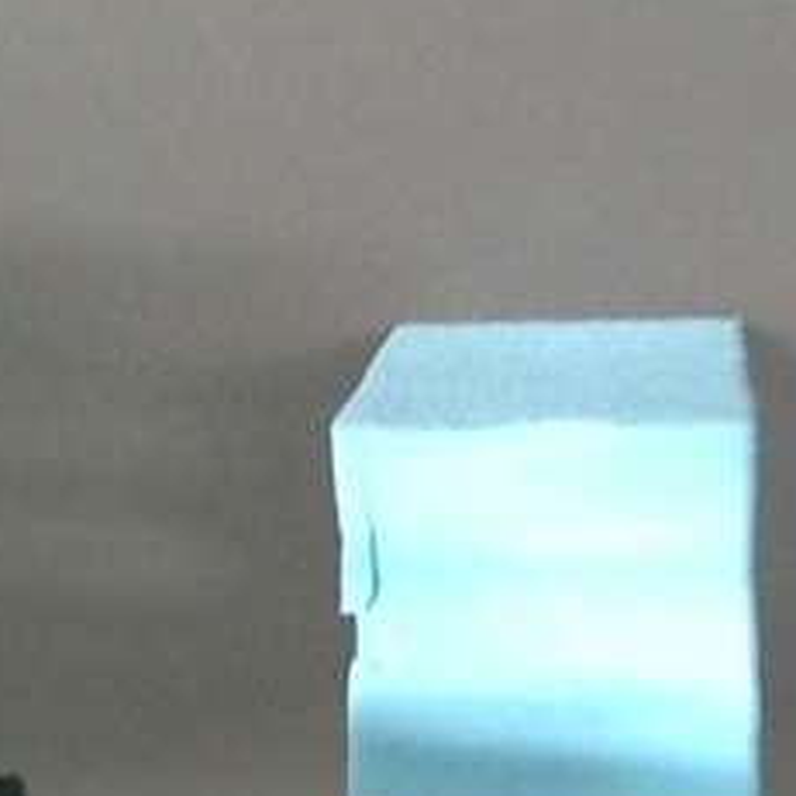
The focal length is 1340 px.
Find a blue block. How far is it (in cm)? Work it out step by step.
Position in the image: (546, 484)
Opposite edges: (344, 582), (751, 577)
Apparent span = sqrt((751 - 344)^2 + (582 - 577)^2) = 407 px
True span ≈ 5.5 cm
Depth = focal length * true span / apparent span = 1340 * 5.5 / 407 = 18.1 cm
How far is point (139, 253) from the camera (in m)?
0.233
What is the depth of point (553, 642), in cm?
18.2
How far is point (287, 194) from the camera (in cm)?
22.7
